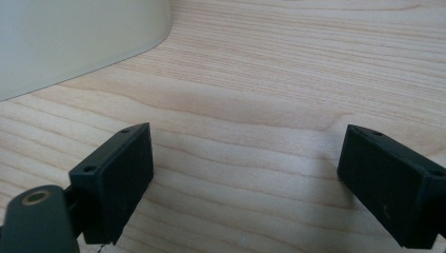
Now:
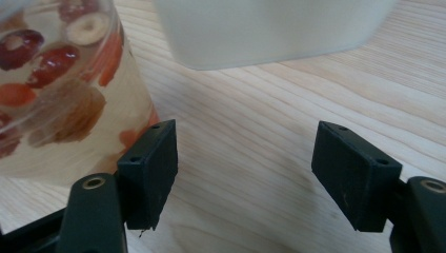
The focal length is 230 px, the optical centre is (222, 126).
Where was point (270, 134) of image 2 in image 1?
[31, 178]
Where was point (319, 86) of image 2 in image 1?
[101, 104]
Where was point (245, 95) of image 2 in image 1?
[9, 134]
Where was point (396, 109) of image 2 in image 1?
[182, 111]
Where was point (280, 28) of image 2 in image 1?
[14, 49]
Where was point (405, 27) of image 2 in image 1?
[206, 17]
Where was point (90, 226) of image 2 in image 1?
on the gripper
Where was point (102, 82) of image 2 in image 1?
out of view
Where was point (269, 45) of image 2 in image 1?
[23, 69]
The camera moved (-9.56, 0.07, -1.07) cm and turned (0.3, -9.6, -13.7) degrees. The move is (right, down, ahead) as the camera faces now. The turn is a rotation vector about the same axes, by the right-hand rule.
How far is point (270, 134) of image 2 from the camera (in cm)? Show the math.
In image 1: (31, 178)
Lens distortion: small
Corrected for the turn = (31, 178) rotated by (-0.3, 9.6, 13.7) degrees = (82, 136)
Disparity in x = 82 - 270 = -188 px
Pixels from centre = 82 - 222 = -140 px
Depth = (focal length * move right - pixels from centre * move ahead) / disparity = (230 * (-9.56) - (-140) * (-1.07)) / (-188) = (-2198.8 - 149.8) / (-188) = -2348.6 / (-188) = 12.5 cm
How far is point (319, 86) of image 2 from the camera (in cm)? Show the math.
In image 1: (101, 104)
Lens distortion: small
Corrected for the turn = (101, 104) rotated by (-0.3, 9.6, 13.7) degrees = (154, 85)
Disparity in x = 154 - 319 = -165 px
Pixels from centre = 154 - 222 = -68 px
Depth = (focal length * move right - pixels from centre * move ahead) / disparity = (230 * (-9.56) - (-68) * (-1.07)) / (-165) = (-2198.8 - 72.76) / (-165) = -2271.56 / (-165) = 13.8 cm
